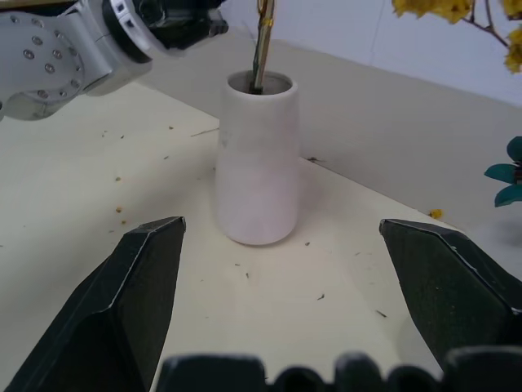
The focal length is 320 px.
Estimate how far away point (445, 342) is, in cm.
7.2
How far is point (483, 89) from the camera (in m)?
0.571
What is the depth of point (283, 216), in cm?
28.4
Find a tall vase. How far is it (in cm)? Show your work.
Pixel: (257, 158)
Endpoints: (218, 157), (298, 158)
Span in the image = sqrt((298 - 218)^2 + (158 - 157)^2) = 80 px
Actual span ≈ 6.5 cm
Distance = focal length * actual span / span in the image = 320 * 6.5 / 80 = 26.0 cm
